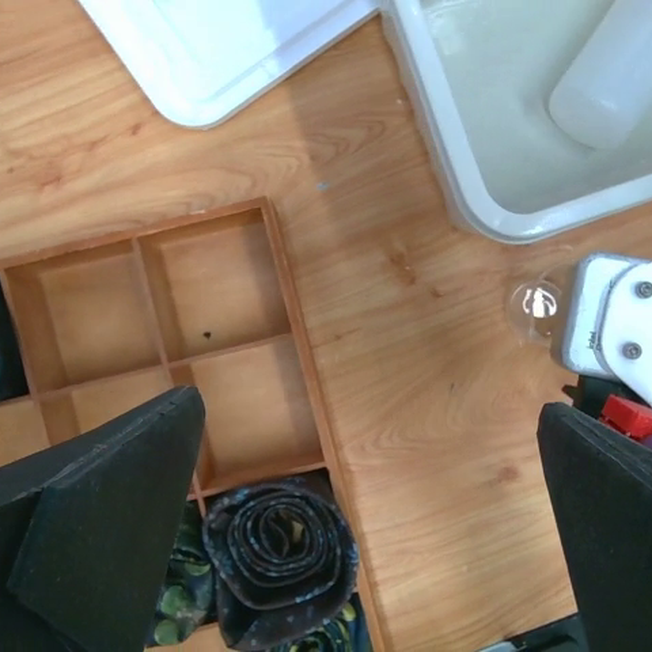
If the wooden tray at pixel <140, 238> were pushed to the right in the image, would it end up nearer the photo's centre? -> yes
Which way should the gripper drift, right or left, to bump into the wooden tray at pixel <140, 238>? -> left
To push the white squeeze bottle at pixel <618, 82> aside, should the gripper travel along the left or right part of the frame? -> right
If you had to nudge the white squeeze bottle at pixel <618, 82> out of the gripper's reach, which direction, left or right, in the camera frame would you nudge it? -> right
